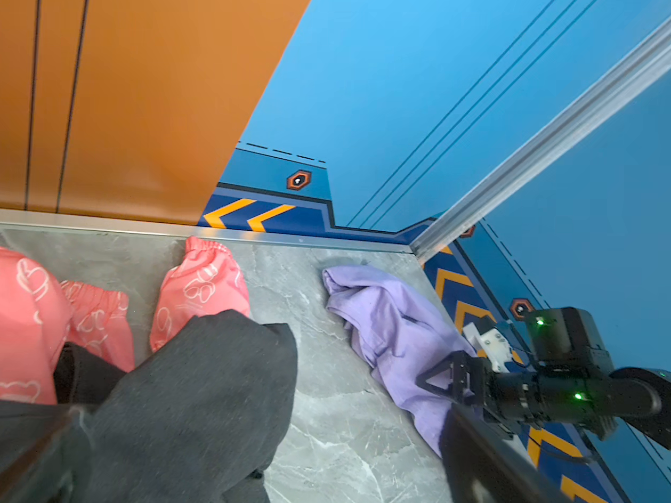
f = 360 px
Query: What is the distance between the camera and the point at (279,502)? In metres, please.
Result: 0.410 m.
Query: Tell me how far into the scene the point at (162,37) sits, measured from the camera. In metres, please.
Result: 0.321 m.
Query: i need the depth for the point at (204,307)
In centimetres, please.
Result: 42.7 cm.
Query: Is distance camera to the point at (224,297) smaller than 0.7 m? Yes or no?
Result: Yes.
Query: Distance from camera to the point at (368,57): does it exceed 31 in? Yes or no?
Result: No.
